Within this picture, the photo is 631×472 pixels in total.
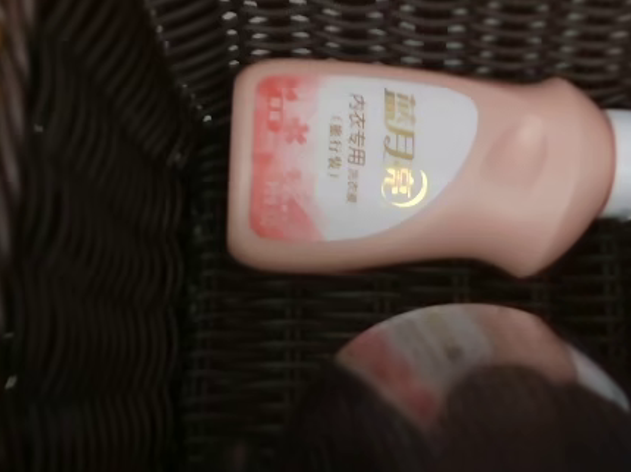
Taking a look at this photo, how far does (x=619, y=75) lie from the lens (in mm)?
241

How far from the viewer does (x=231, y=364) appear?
234 mm

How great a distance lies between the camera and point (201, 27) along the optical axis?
226 mm

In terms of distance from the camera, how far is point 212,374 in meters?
0.233

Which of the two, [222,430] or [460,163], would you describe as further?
[222,430]

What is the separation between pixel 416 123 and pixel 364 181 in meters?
0.018

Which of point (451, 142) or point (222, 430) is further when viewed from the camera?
point (222, 430)

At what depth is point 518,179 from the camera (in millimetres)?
202

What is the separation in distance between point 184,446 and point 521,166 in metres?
0.109

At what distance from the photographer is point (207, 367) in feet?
0.766

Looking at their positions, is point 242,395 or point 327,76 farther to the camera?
point 242,395

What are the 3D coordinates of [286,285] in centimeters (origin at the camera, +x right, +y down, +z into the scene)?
(-0.8, 1.3, 24.1)

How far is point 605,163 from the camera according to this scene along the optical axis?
0.206 meters

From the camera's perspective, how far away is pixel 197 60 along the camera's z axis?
235mm

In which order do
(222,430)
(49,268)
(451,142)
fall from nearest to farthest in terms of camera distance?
1. (49,268)
2. (451,142)
3. (222,430)

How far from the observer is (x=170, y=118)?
236 millimetres

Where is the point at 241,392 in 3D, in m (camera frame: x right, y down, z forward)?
(-0.019, 0.041, 0.232)

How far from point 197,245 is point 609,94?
117 millimetres

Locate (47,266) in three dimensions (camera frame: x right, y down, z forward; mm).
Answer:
(-54, 6, 177)

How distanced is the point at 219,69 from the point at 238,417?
93 millimetres

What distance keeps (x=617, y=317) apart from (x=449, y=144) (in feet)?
0.248

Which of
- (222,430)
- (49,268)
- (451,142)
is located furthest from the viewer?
(222,430)

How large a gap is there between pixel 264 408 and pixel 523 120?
0.316ft
